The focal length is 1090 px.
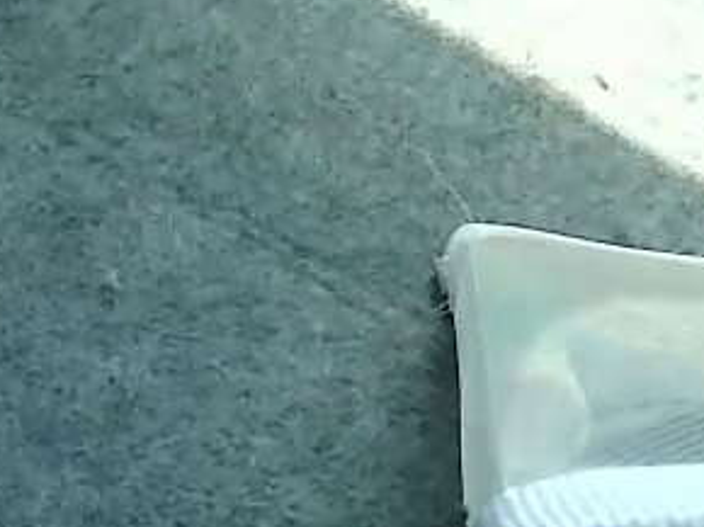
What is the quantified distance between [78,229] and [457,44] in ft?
0.40

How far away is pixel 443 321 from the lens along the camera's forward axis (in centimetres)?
30.7

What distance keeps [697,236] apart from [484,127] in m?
0.07

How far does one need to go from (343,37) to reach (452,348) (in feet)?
0.34

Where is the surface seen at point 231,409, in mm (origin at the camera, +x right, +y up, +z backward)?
(-32, -39, -301)

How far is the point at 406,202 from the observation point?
1.052 ft

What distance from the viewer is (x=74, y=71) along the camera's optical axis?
340mm

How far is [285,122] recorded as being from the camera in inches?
13.06

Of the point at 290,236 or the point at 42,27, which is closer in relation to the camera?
the point at 290,236

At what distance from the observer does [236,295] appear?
31.3 cm

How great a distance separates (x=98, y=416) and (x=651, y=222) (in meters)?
0.16

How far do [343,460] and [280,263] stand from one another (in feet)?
0.20

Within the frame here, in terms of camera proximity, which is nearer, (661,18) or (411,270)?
(411,270)

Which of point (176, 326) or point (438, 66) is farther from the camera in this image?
point (438, 66)

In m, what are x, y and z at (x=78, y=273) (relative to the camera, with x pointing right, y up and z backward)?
(-0.074, -0.003, -0.317)

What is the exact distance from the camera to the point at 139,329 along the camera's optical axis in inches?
12.21

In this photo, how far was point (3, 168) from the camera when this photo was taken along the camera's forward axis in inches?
12.96

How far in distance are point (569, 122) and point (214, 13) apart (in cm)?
11.0

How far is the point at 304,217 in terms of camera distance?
0.32m

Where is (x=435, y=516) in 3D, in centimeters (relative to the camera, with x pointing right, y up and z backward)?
(2.2, -6.7, -28.6)

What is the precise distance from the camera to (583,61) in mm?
336
